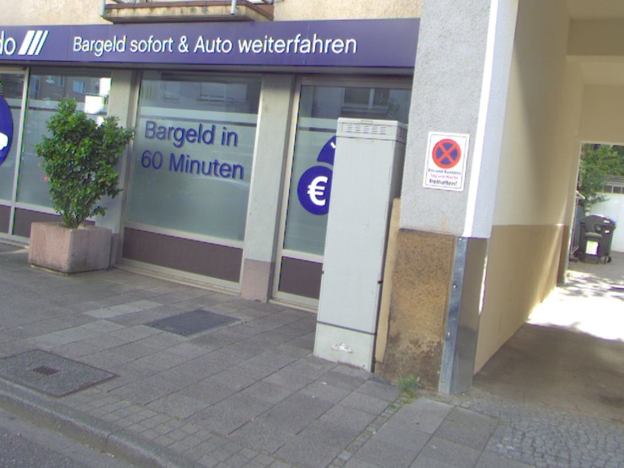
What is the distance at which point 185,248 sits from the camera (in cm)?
745

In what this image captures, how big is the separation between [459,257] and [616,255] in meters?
22.7

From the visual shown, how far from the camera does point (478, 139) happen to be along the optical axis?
458 cm

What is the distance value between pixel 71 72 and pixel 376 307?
638cm

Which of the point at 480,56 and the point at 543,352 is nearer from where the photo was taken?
the point at 480,56

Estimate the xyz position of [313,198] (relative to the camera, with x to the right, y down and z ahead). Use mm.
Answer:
(16, -368, 6783)

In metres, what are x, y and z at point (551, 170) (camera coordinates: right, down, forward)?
(3.38, -0.88, 9.12)

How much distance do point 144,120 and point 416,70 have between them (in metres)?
3.78

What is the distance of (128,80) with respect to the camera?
7.72 m

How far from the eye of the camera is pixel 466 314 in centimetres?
463

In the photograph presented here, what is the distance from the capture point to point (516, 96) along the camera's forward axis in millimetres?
5568

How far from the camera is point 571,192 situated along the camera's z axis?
45.9 ft

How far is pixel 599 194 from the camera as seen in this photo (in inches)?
1096

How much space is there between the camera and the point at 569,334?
25.6 ft

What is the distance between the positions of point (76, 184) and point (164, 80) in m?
2.24

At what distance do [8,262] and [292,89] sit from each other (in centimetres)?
402

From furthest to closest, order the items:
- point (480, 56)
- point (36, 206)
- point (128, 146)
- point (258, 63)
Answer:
point (36, 206) > point (128, 146) > point (258, 63) > point (480, 56)

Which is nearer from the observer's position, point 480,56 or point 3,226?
point 480,56

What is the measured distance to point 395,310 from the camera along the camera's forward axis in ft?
15.7

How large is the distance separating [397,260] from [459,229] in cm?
51

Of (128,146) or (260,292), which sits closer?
(260,292)

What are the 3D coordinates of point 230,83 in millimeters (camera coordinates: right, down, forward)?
(-1102, -1935, 8300)

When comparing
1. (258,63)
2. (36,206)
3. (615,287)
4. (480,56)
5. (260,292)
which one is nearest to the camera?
(480,56)
